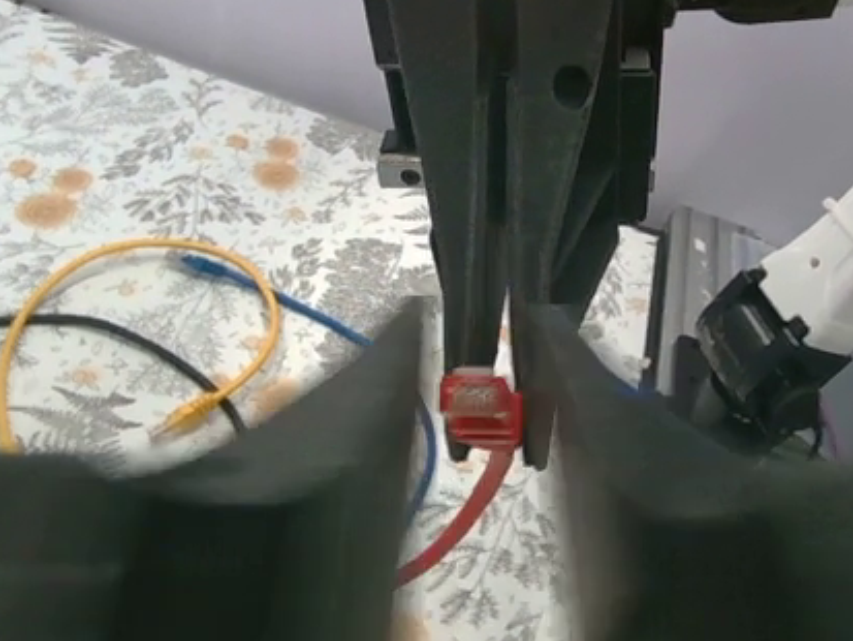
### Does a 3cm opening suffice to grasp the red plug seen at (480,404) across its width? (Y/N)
Y.

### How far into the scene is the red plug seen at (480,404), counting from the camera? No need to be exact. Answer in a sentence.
The red plug seen at (480,404) has a depth from the camera of 16cm.

